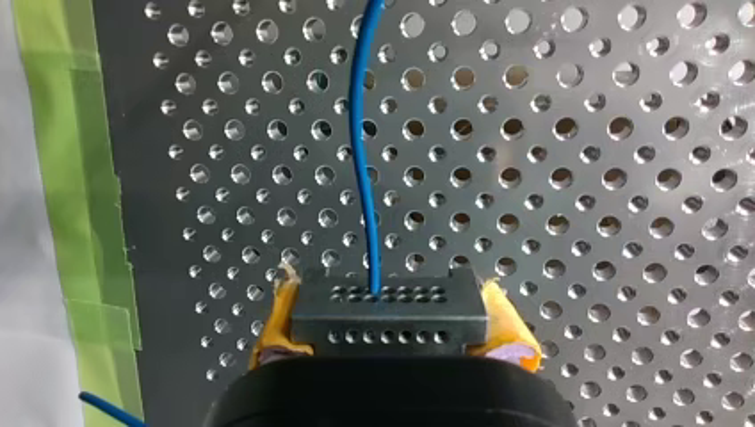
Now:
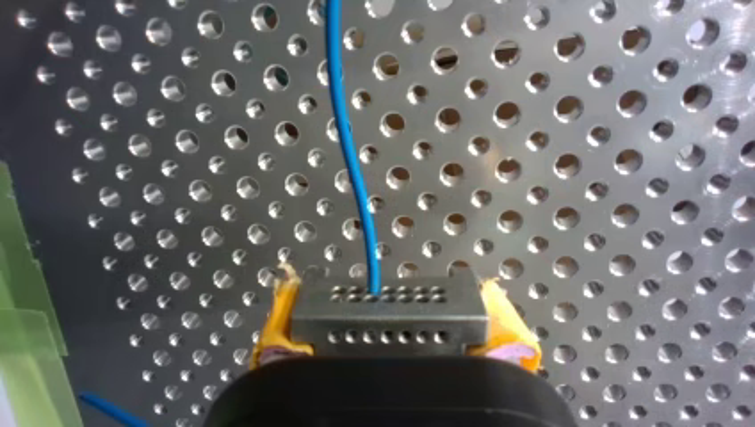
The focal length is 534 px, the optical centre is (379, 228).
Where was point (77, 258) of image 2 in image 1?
[167, 265]
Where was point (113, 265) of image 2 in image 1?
[198, 274]
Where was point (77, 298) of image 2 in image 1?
[161, 299]
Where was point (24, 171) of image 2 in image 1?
[134, 186]
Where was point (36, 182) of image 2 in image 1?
[143, 196]
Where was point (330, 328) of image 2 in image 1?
moved
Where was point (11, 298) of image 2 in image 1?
[100, 293]
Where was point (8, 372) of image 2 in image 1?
[83, 360]
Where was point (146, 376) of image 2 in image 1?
[210, 374]
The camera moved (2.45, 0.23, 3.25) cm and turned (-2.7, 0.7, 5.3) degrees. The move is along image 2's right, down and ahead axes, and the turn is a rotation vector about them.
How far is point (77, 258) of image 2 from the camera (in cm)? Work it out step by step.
In image 1: (167, 265)
Lens distortion: small
Corrected for the turn = (167, 265) rotated by (2.7, -0.7, -5.3) degrees = (163, 260)
Parallax in x = 163 - 77 = 86 px
Pixels from centre = 163 - 379 = -216 px
Depth = (focal length * move right - pixels from centre * move ahead) / parallax = (534 * 2.45 - (-216) * 3.25) / 86 = (1308.3 - (-702)) / 86 = 2010.3 / 86 = 23.4 cm
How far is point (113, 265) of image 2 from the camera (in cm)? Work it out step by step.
In image 1: (198, 274)
Lens distortion: small
Corrected for the turn = (198, 274) rotated by (2.7, -0.7, -5.3) degrees = (195, 266)
Parallax in x = 195 - 113 = 82 px
Pixels from centre = 195 - 379 = -184 px
Depth = (focal length * move right - pixels from centre * move ahead) / parallax = (534 * 2.45 - (-184) * 3.25) / 82 = (1308.3 - (-598)) / 82 = 1906.3 / 82 = 23.2 cm
